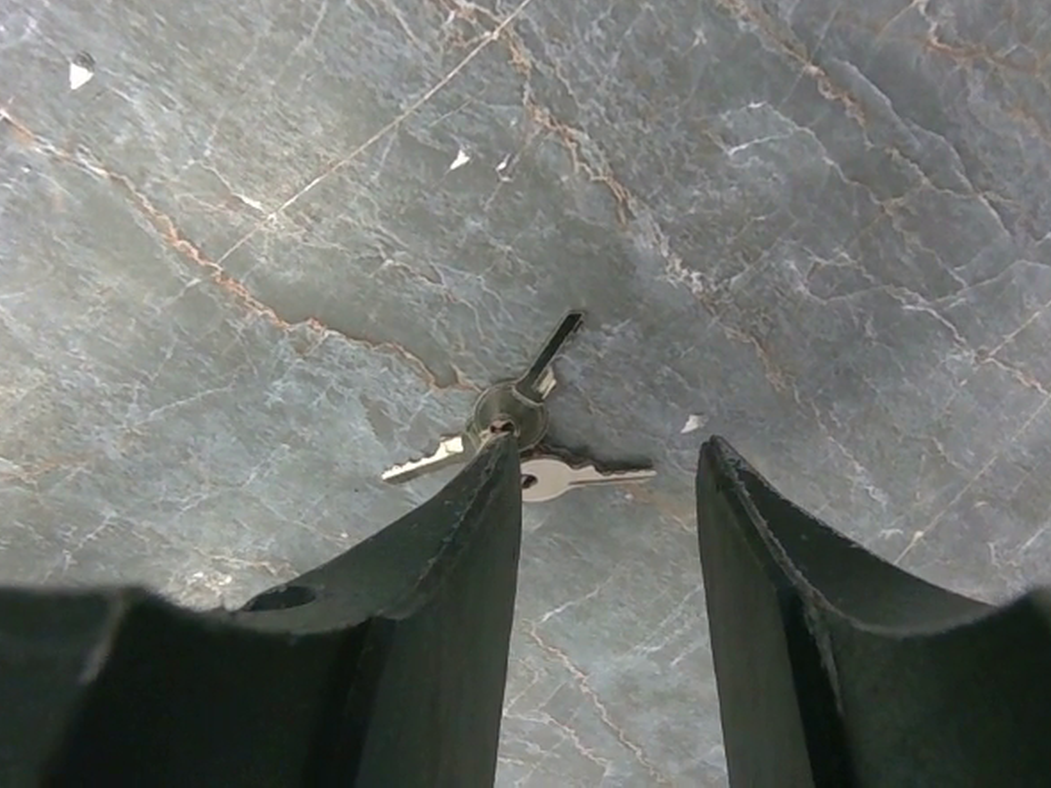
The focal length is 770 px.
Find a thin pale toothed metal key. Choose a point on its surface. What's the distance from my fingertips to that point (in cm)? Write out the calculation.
Where the fingertips would meet: pixel (609, 449), depth ≈ 15.0 cm
Thin pale toothed metal key: pixel (508, 412), depth ≈ 15.4 cm
Ahead = object depth - fingertip depth = 15.4 - 15.0 = 0.4 cm
Right of the fingertips ≈ -2.0 cm
Down from the fingertips ≈ -0.7 cm
Straight-line distance = √(ahead² + right² + down²) = √(0.4² + (-2.0)² + (-0.7)²) = 2.2 cm
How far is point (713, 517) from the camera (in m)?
0.118
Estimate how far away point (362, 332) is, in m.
0.142
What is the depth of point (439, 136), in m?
0.128
